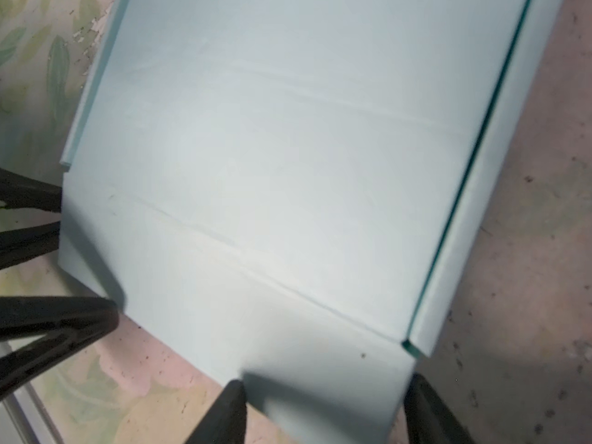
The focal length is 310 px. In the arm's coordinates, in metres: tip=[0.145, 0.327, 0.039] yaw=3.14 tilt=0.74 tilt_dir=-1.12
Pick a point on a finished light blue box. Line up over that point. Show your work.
Finished light blue box: at (315, 67)
Spot straight below the gripper: (317, 392)
Offset right in the image: about 0.007 m
Offset up in the image: about 0.089 m
Image right, in the arm's axes = (cos(yaw), sin(yaw)) = (cos(3.14), sin(3.14)) = (-1.000, 0.002)
Image up, in the arm's axes = (-sin(yaw), cos(yaw)) = (-0.002, -1.000)
Move = offset right * image right + offset up * image up = 0.007 * (-1.000, 0.002) + 0.089 * (-0.002, -1.000) = (-0.007, -0.089) m
New position = tip + move = (0.145, 0.327) + (-0.007, -0.089) = (0.138, 0.238) m
Length of the move = sqrt((-0.007)^2 + (-0.089)^2) = 0.089 m
Lined up to begin with (within 0.02 m)? 0.089 >= 0.02, so no
